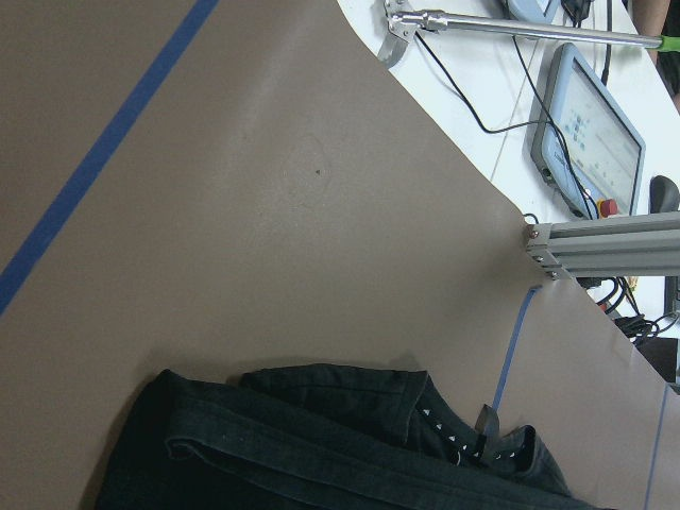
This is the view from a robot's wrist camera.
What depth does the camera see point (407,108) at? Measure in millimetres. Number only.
416

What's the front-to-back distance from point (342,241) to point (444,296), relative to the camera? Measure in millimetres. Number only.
68

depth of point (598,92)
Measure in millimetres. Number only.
812

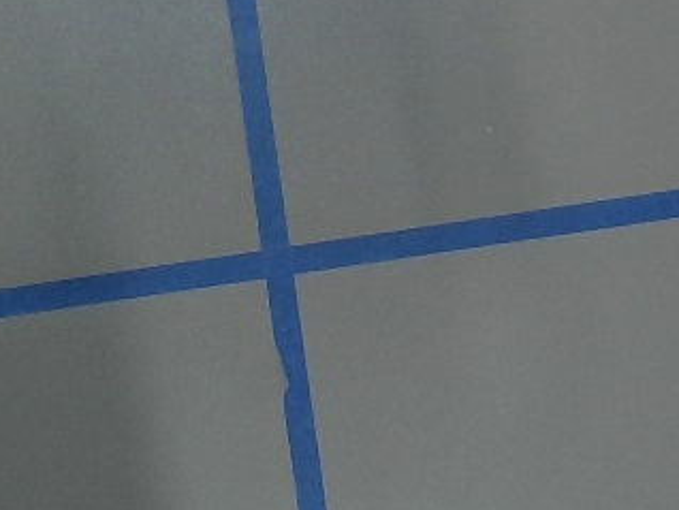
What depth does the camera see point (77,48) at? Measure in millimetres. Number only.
350

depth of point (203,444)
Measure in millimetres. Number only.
341

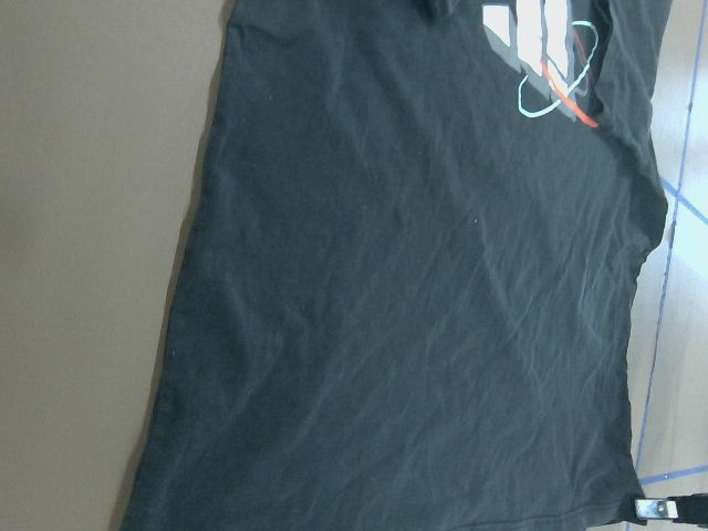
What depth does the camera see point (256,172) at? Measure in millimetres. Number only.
281

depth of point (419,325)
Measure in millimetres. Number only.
376

